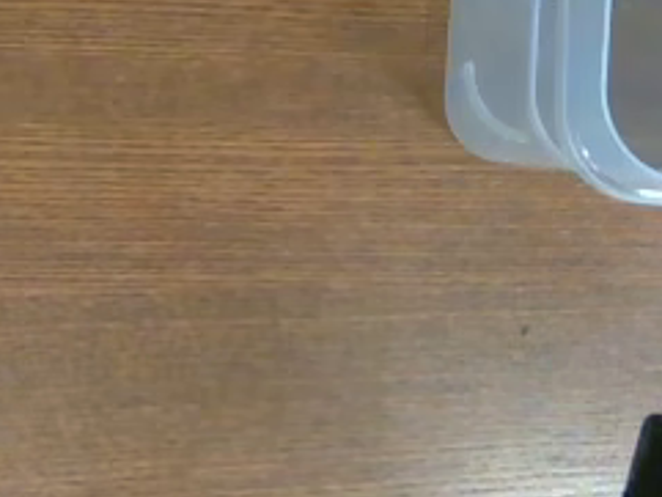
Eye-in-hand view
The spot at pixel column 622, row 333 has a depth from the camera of 304 millimeters.
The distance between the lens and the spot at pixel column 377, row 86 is 277 millimeters.
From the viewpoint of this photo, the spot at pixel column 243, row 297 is 274 millimeters away.
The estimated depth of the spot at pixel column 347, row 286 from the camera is 281 millimeters.
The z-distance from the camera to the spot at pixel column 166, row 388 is 271 millimeters.
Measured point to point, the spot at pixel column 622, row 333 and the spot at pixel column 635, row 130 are 65 millimeters apart.
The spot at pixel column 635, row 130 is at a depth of 298 millimeters.
